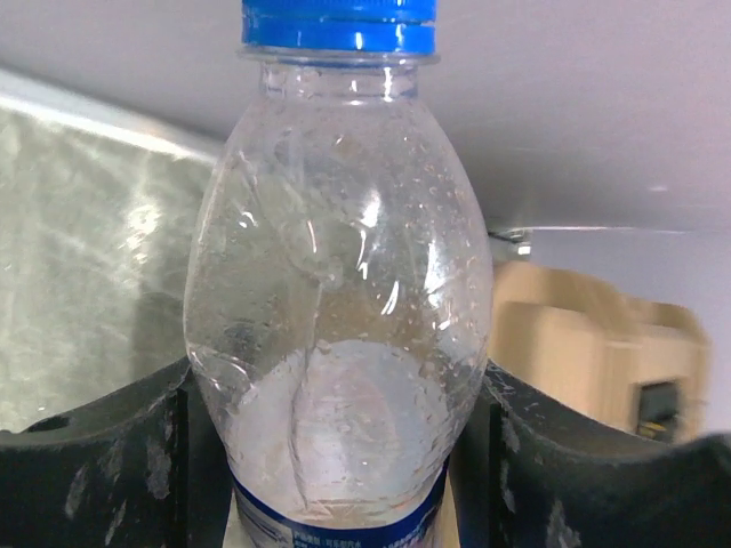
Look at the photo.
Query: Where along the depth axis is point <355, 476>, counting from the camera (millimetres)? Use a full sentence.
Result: The camera is separated from point <355, 476> by 85 mm.
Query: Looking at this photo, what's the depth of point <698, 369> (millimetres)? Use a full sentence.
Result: Relative to the camera, point <698, 369> sits at a depth of 469 mm.
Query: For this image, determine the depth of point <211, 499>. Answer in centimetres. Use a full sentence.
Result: The range from the camera to point <211, 499> is 10.3 cm.
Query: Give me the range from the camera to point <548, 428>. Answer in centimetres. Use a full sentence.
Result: In camera coordinates, point <548, 428> has a depth of 7.5 cm.
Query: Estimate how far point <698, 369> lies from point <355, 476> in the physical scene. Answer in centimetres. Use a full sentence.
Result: Going straight from point <355, 476> to point <698, 369> covers 50.4 cm.
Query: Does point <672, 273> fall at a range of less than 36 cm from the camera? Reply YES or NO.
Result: NO.
